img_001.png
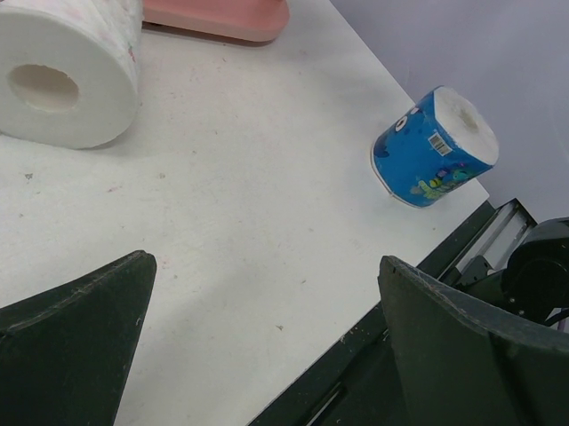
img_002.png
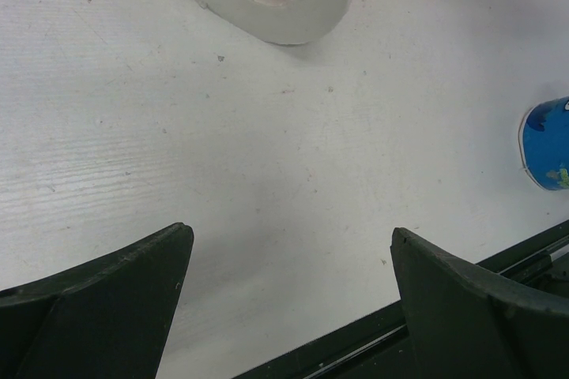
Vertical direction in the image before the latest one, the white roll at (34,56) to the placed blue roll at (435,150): down.
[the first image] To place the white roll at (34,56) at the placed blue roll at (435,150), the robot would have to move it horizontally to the right in the image.
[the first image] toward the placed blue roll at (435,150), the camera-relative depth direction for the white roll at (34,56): farther
